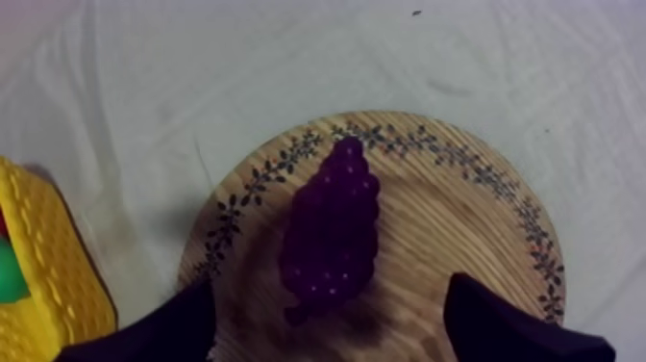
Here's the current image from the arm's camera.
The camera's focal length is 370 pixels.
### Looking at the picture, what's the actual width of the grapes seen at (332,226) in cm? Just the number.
7.3

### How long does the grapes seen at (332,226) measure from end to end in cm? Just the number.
15.0

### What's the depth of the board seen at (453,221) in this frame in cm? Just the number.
28.0

